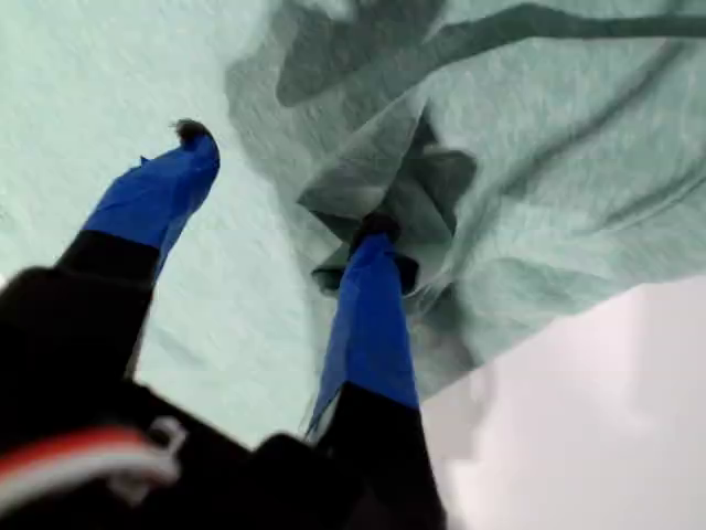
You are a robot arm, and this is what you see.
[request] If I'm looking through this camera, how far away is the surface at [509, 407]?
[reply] The surface at [509, 407] sits about 0.235 metres away.
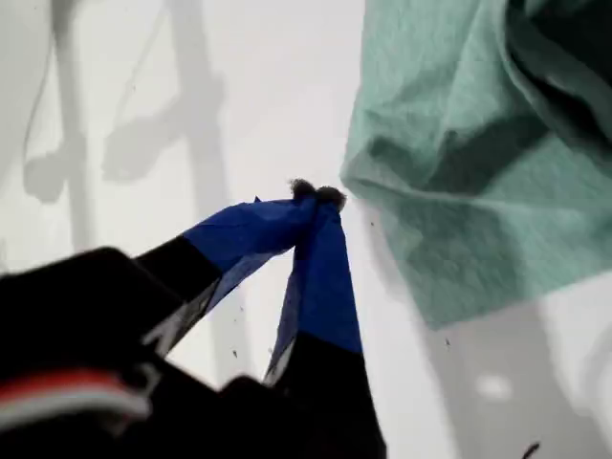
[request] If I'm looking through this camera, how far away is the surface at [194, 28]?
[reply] The surface at [194, 28] sits about 0.277 metres away.
